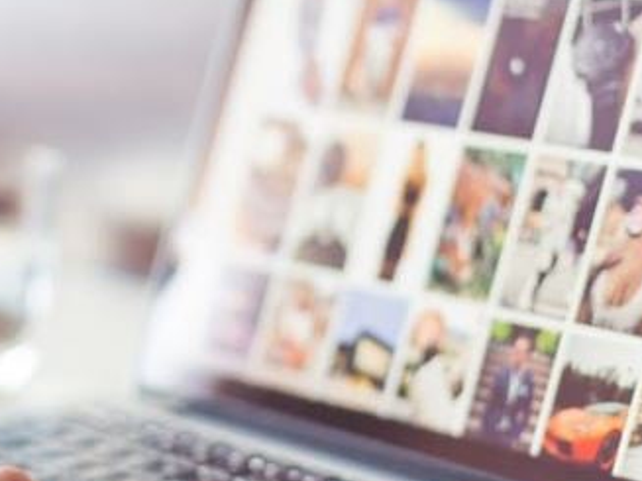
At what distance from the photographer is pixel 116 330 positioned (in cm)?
128

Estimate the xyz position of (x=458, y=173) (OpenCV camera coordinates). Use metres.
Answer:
(0.06, -0.03, 0.97)

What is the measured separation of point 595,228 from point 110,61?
676 mm

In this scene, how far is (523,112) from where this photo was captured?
0.95 meters

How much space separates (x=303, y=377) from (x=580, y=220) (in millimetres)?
156

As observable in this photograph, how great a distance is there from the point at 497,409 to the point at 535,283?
56mm

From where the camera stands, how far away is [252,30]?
108cm

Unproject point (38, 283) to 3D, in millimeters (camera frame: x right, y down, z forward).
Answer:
(-155, 24, 1163)

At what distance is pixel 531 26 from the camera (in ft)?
3.14

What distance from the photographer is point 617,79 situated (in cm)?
92

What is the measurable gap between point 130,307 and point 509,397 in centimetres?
47

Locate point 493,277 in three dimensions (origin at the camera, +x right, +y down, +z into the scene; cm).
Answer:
(7, 2, 94)

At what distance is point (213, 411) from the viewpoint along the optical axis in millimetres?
1022

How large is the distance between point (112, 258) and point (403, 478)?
1.74 ft

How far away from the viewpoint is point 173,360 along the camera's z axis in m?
1.05

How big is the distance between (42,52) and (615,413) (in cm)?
80

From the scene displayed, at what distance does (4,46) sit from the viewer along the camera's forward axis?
1608 millimetres

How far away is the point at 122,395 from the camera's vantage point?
1.10 m
